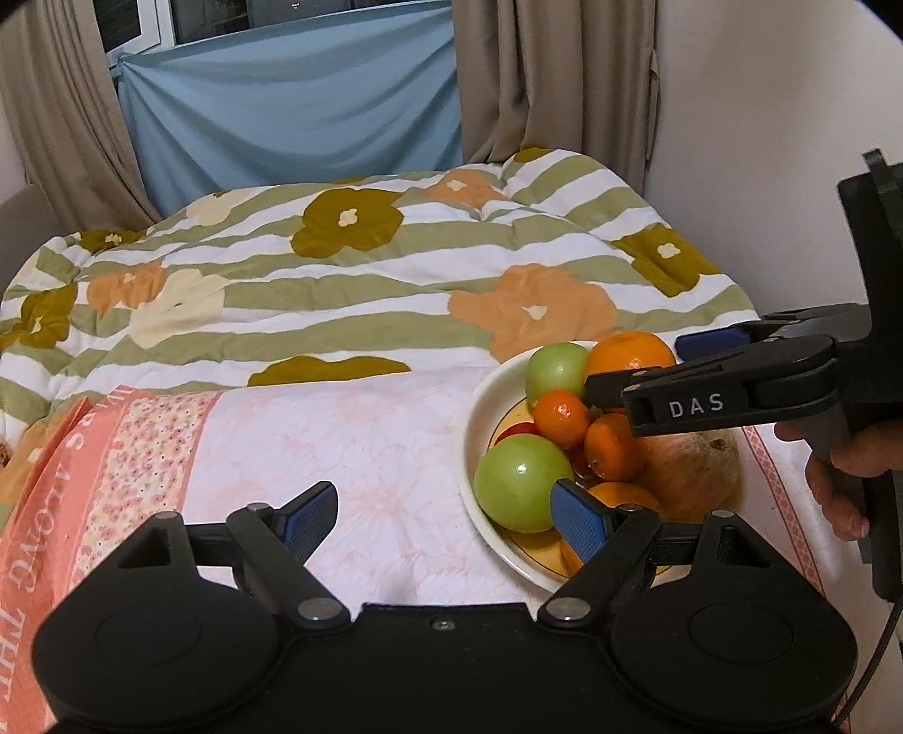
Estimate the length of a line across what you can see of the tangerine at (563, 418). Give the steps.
Physical size ≈ 3.5 cm
Opposite edges: (537, 400), (585, 433)
Apparent size = √((585 - 537)² + (433 - 400)²) = 58 px
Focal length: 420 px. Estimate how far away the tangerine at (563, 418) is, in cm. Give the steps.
Depth = focal length × physical size / apparent size = 420 × 3.5 / 58 = 25.3 cm
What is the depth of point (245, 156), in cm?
115.7
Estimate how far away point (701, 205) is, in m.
0.952
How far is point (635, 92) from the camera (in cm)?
96.1
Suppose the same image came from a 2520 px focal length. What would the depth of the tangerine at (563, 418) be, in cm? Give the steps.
Depth = focal length × physical size / apparent size = 2520 × 3.5 / 58 = 152.1 cm
